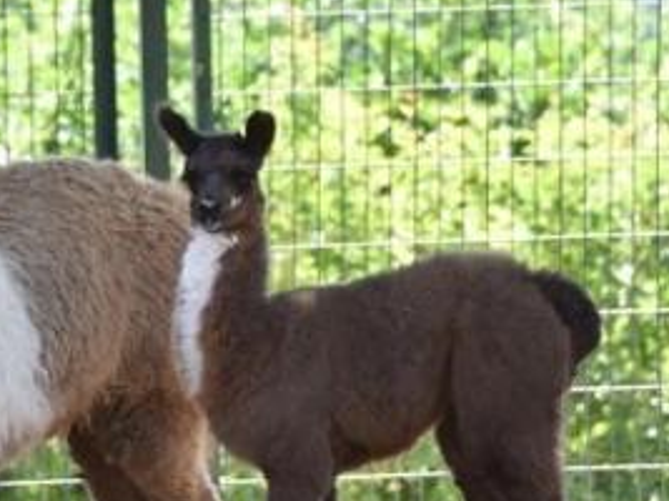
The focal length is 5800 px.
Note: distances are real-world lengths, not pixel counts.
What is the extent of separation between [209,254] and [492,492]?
958mm

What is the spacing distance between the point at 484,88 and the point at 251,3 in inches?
32.0

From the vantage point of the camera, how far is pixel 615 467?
59.5 feet

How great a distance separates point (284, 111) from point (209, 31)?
0.51 meters

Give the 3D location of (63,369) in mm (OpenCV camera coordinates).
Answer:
(-754, 332, 16144)

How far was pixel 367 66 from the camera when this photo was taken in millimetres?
18584

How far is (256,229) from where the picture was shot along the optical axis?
48.4 ft

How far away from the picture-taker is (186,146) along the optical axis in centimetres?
1473

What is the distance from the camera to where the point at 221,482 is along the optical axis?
18281mm

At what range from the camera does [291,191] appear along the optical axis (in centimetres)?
1824

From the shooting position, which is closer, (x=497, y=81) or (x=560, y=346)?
(x=560, y=346)

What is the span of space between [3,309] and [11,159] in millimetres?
2895

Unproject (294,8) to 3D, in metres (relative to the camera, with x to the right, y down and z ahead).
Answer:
(-0.13, -0.76, 18.22)

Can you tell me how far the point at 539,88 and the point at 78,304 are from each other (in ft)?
8.89

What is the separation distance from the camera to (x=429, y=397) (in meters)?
14.7

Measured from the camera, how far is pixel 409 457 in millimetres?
19014

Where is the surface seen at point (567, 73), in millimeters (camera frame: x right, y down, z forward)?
(751, -569, 18709)

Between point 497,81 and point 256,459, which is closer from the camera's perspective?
point 256,459

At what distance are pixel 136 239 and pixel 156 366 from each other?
394mm

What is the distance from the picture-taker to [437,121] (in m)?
18.5

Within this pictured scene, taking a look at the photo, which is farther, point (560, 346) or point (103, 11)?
point (103, 11)
